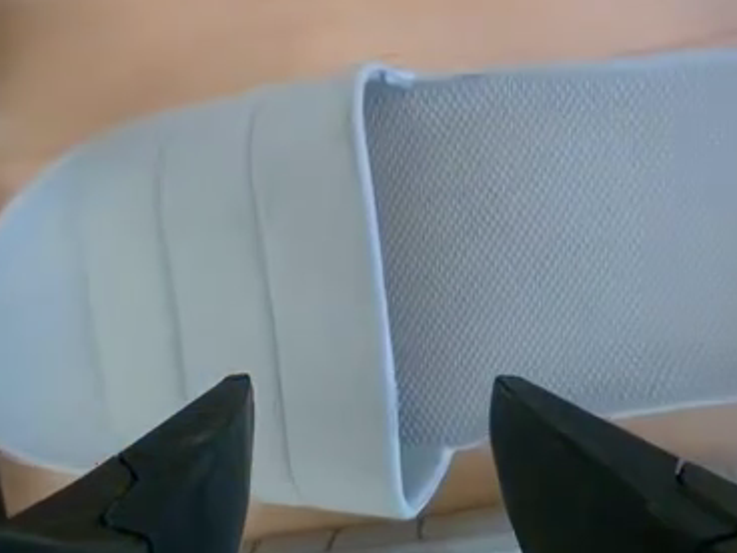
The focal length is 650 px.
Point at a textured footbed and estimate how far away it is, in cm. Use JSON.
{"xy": [657, 213], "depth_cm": 16.6}
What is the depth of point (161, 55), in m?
0.194
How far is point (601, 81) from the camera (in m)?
0.162
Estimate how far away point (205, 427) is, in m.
0.080
